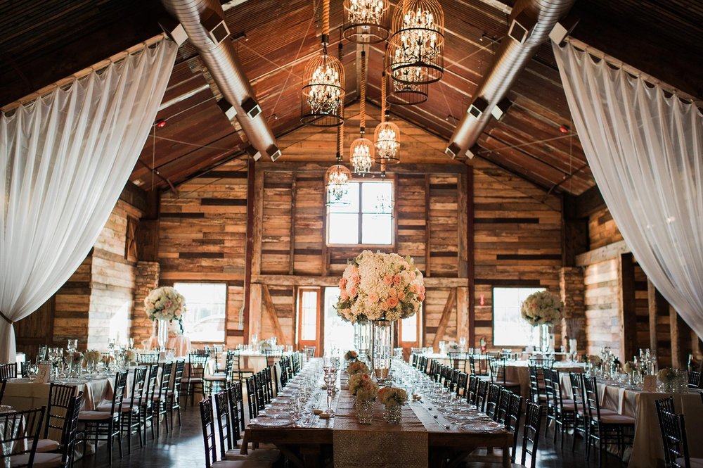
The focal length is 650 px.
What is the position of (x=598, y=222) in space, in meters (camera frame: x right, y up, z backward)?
(5.79, 0.28, -15.29)

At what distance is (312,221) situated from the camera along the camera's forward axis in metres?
16.4

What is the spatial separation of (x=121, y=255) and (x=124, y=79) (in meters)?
8.12

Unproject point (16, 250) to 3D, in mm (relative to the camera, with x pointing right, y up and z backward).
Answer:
(-3637, -183, -7090)

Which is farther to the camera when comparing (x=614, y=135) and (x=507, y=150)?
(x=507, y=150)

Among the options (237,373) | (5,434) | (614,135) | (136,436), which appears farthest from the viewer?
(237,373)

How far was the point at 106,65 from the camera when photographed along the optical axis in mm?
7934

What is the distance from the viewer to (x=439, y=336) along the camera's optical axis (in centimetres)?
1595

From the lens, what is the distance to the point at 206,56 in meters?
9.23

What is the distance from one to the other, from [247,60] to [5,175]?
18.8 ft

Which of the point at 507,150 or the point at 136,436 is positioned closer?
the point at 136,436

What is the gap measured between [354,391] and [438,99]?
11400mm

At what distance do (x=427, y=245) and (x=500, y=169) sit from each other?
2720 mm

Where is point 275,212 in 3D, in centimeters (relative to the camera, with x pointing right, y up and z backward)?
(-191, 53, -1648)

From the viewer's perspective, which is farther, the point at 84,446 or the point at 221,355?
the point at 221,355

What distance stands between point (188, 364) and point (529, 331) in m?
8.45

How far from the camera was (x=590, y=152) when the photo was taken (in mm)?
7230

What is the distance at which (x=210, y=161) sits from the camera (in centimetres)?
1636

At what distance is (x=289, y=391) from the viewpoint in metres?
6.16

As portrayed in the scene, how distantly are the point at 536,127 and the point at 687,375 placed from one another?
23.7 ft

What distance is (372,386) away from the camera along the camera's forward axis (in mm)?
4277

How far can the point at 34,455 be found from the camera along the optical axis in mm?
4645

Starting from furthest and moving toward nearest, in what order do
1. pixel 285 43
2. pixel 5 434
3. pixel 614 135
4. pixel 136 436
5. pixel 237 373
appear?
pixel 237 373
pixel 285 43
pixel 136 436
pixel 614 135
pixel 5 434
